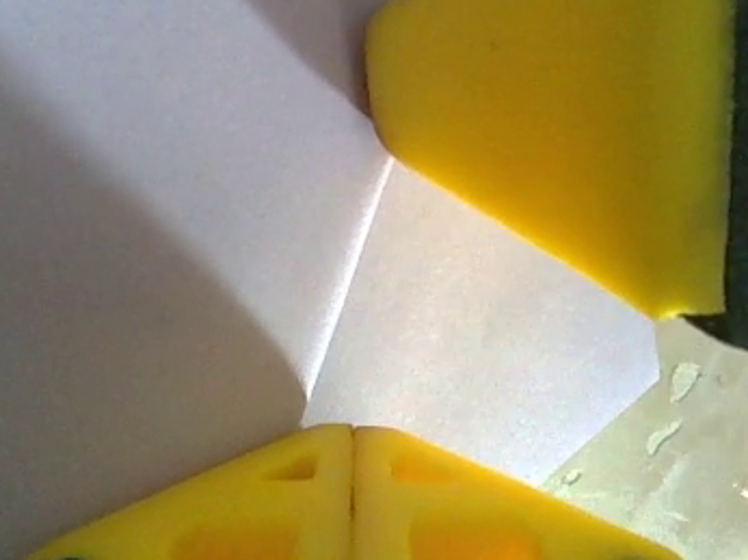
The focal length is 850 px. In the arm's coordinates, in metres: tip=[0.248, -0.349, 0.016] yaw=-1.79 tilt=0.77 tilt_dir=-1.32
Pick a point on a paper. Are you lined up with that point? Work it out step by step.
Paper: pixel (24, 96)
Where the gripper would land, going straight down: (339, 466)
Gap right in the image ~ -0.033 m
Gap up in the image ~ 0.042 m
Image right, in the arm's axes = (cos(yaw), sin(yaw)) = (cos(-1.79), sin(-1.79)) = (-0.217, -0.976)
Image up, in the arm's axes = (-sin(yaw), cos(yaw)) = (0.976, -0.217)
Move = gap right * image right + gap up * image up = -0.033 * (-0.217, -0.976) + 0.042 * (0.976, -0.217) = (0.048, 0.023) m
Target = tip + move = (0.248, -0.349) + (0.048, 0.023) = (0.296, -0.326) m
Length of the move = sqrt(0.048**2 + 0.023**2) = 0.053 m
Lined up (within 0.02 m)? 0.053 >= 0.02, so no
